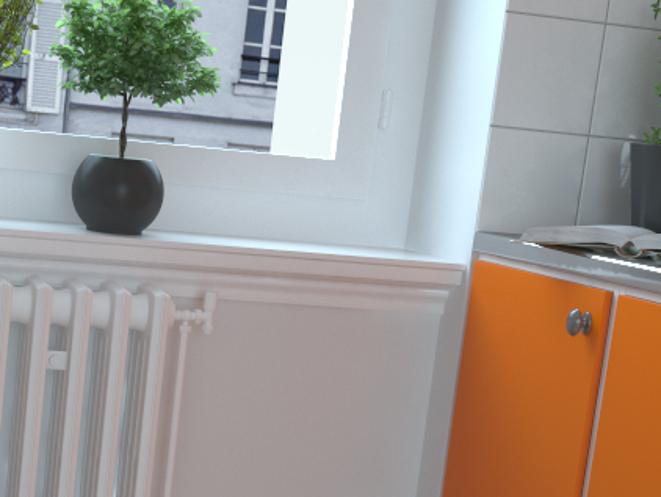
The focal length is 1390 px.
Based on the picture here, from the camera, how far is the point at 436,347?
252cm

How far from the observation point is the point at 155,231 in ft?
8.02

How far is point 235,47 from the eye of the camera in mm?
2504

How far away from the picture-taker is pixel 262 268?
7.63 ft

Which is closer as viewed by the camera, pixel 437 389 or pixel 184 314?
pixel 184 314

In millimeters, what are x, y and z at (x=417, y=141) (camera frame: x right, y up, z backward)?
(157, 196, -2666)

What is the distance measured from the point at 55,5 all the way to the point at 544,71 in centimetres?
83

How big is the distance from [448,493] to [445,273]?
38cm

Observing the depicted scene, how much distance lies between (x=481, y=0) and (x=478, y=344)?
0.59m

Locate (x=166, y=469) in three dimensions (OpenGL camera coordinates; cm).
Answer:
(-27, -37, -229)

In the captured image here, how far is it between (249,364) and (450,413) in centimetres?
36

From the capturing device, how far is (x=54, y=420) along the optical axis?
223cm

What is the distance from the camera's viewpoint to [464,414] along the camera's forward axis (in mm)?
2403

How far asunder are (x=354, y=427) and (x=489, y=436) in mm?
270

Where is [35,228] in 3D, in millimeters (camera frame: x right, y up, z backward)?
(-477, 35, -2226)

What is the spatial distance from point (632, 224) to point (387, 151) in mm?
487

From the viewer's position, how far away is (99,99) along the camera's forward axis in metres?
2.42

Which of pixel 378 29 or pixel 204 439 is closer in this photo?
pixel 204 439

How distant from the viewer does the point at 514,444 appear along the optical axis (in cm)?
224

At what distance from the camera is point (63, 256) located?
222 centimetres
